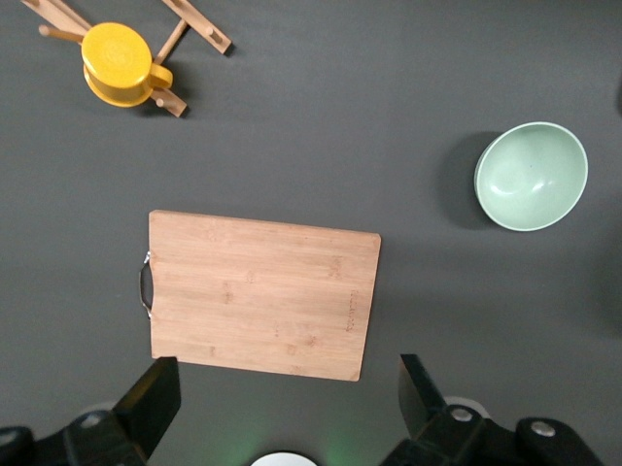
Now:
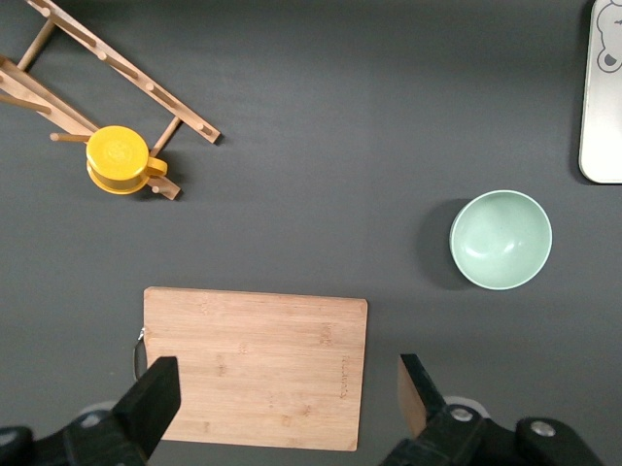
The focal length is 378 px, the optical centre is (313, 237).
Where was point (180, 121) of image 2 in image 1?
[187, 26]
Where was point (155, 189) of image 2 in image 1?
[159, 103]
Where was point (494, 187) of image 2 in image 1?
[530, 119]
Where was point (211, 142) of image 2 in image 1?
[221, 52]
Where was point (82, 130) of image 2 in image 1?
[75, 28]
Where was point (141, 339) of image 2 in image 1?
[147, 263]
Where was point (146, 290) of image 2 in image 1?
[151, 213]
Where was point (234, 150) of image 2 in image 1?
[246, 64]
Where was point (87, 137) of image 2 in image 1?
[82, 36]
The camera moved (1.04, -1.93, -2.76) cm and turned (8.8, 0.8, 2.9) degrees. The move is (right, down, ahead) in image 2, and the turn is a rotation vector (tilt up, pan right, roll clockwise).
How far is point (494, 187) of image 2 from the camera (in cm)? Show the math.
Match in image 1: (530, 119)
Lens distortion: small
With the camera's turn undone = (530, 119) rotated by (-8.8, -0.8, -2.9) degrees = (511, 171)
Parallax in x = 511 - 494 = 17 px
Pixels from centre = 511 - 313 = 198 px
Depth = (focal length · move right - pixels from centre · move ahead) / parallax = (378 · 1.04 - 198 · (-2.76)) / 17 = (393.12 - (-546.48)) / 17 = 939.6 / 17 = 55.3 cm
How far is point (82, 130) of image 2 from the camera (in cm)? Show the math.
Match in image 1: (75, 28)
Lens distortion: small
With the camera's turn undone = (75, 28) rotated by (-8.8, -0.8, -2.9) degrees = (75, 108)
Parallax in y = 108 - 130 = -22 px
Pixels from centre = 108 - 237 = -129 px
Depth = (focal length · move down - pixels from centre · move ahead) / parallax = (378 · (-1.93) - (-129) · (-2.76)) / (-22) = (-729.54 - 356.04) / (-22) = -1085.58 / (-22) = 49.3 cm
